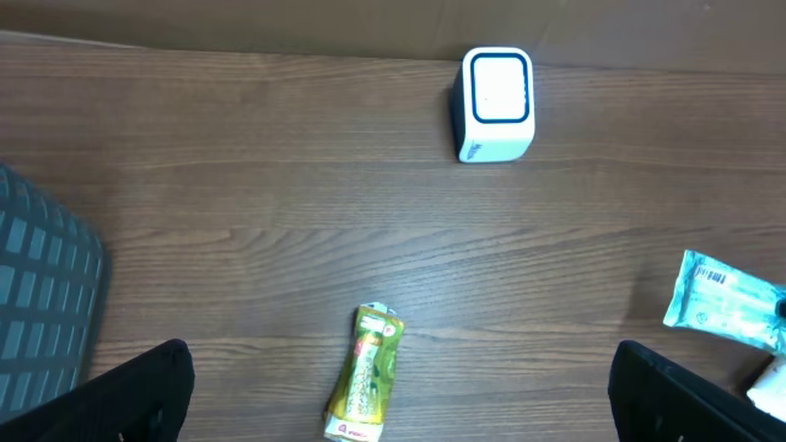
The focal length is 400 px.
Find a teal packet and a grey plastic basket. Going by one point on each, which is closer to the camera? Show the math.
Teal packet: at (725, 305), depth ≈ 41.1 cm
Grey plastic basket: at (55, 265), depth ≈ 33.1 cm
Compare the depths: 33.1 < 41.1
Answer: grey plastic basket
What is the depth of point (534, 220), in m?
0.520
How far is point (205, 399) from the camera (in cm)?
8.8
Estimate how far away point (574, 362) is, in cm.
47.0
